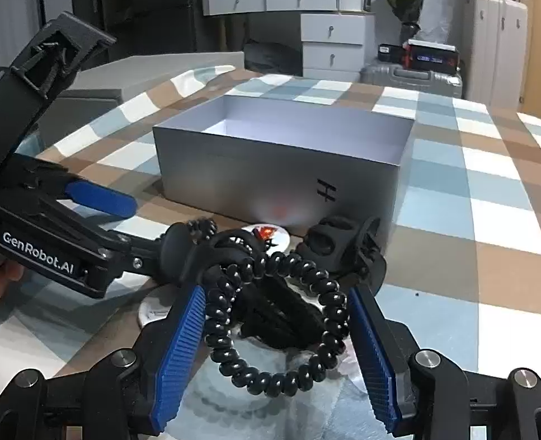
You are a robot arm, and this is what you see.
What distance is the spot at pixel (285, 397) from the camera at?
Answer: around 13.8 cm
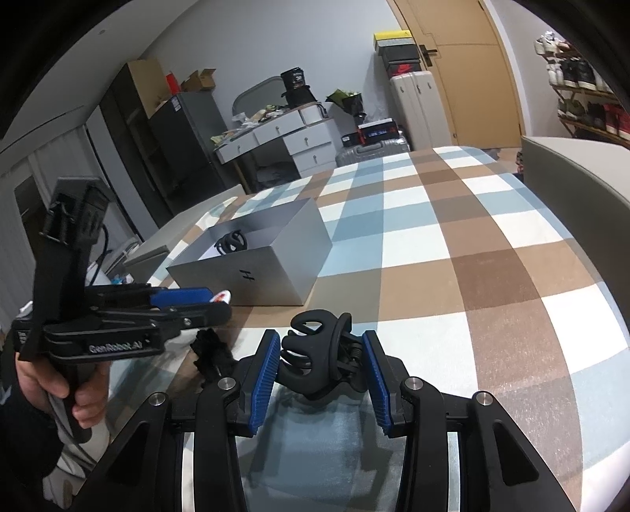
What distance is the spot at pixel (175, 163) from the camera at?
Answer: around 185.7 cm
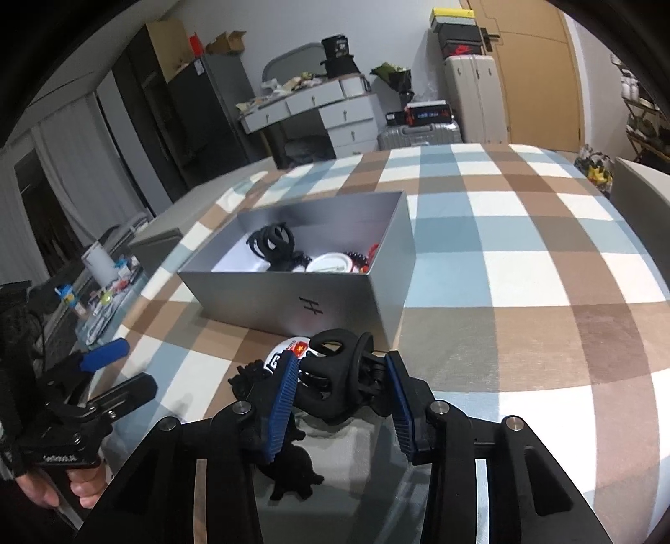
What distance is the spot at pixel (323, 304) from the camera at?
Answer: around 14.5 cm
